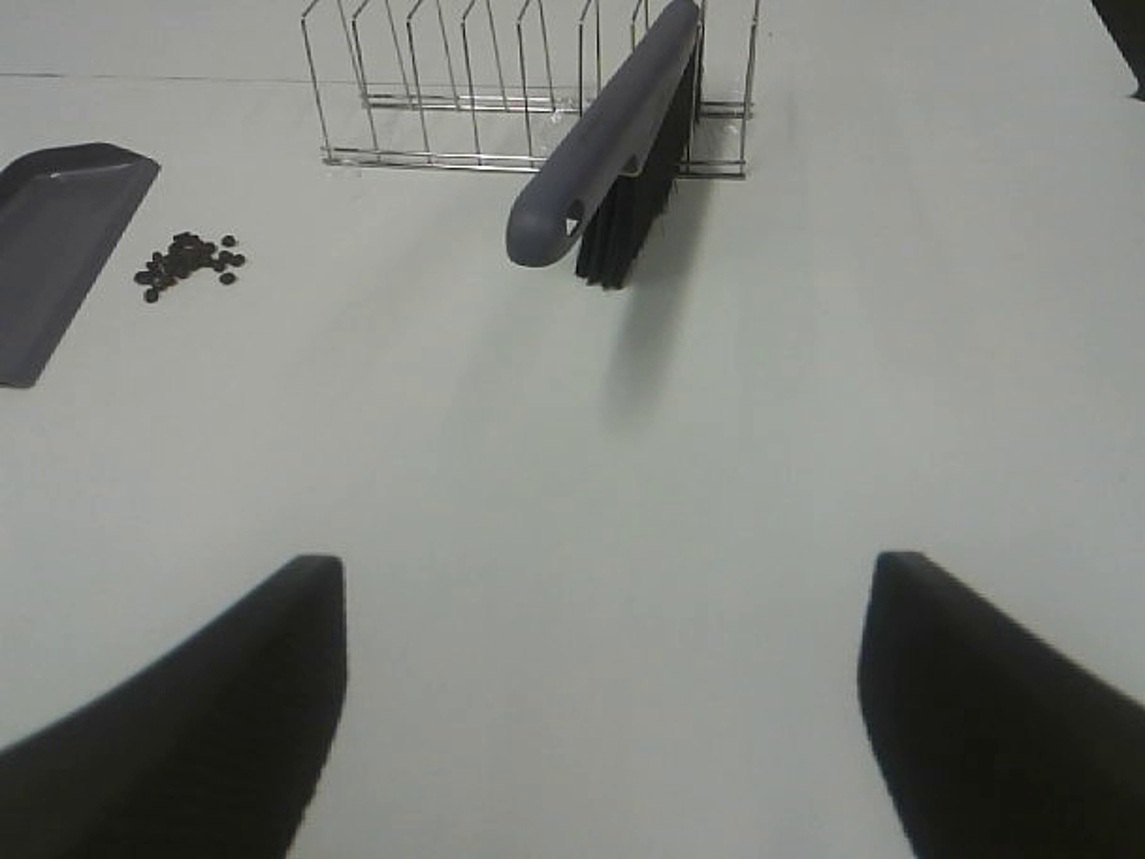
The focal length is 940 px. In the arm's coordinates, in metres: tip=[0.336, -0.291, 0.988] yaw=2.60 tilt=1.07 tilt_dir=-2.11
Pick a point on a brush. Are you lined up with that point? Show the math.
Brush: pixel (614, 132)
Where the gripper would land, going straight down: below the picture
Offset right in the picture ≈ 0.012 m
Offset up in the picture ≈ 0.340 m
Picture right, in the arm's axes = (cos(yaw), sin(yaw)) = (cos(2.60), sin(2.60)) = (-0.857, 0.516)
Picture up, in the arm's axes = (-sin(yaw), cos(yaw)) = (-0.516, -0.857)
Move = offset right × picture right + offset up × picture up = 0.012 × (-0.857, 0.516) + 0.340 × (-0.516, -0.857) = (-0.186, -0.285) m
Goal = tip + move = (0.336, -0.291) + (-0.186, -0.285) = (0.150, -0.576) m
Length of the move = √((-0.186)² + (-0.285)²) = 0.340 m
Lined up (within 0.02 m)? 0.340 ≥ 0.02, so no
